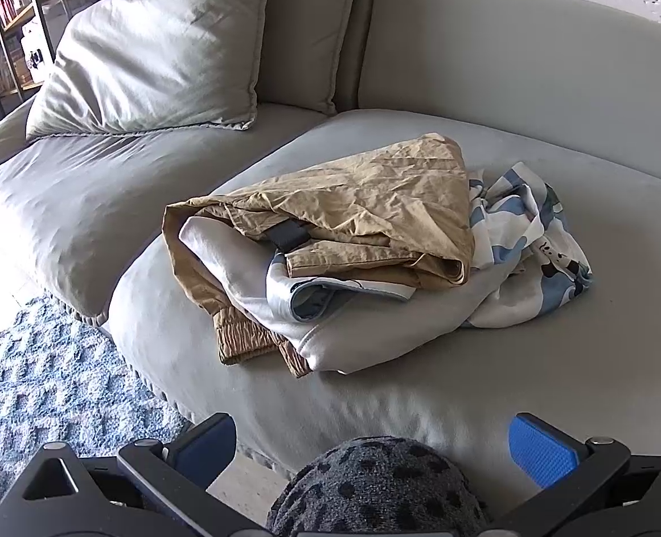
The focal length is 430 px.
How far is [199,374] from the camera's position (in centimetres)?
34.9

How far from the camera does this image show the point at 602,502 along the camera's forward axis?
6.7 cm

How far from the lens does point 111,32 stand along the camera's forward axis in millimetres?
825

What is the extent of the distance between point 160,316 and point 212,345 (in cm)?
8.1

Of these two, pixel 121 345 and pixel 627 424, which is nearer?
pixel 627 424

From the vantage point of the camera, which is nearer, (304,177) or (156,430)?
(304,177)

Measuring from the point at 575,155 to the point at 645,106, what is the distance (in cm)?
16.6

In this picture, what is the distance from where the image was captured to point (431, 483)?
0.21 m

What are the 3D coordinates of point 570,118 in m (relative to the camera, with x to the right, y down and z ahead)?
(0.391, -0.265, 0.599)

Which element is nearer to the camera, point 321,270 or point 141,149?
point 321,270

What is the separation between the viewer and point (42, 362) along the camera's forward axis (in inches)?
33.61

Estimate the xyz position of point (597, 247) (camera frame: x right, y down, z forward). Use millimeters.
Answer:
(288, -29, 396)

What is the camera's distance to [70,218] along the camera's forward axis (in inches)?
22.43

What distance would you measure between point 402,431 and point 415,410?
1.8 cm

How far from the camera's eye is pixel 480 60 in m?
0.66

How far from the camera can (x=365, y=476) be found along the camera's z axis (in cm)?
20.7

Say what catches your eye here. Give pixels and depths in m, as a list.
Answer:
- tan garment [366,206]: 0.329 m
- dark spotted fabric [375,476]: 0.206 m
- blue rug [48,388]: 0.791 m
- grey sofa [628,326]: 0.312 m
- pale grey garment [372,331]: 0.284 m
- blue-and-white patterned cloth [532,234]: 0.343 m

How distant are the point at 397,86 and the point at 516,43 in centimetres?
24.2
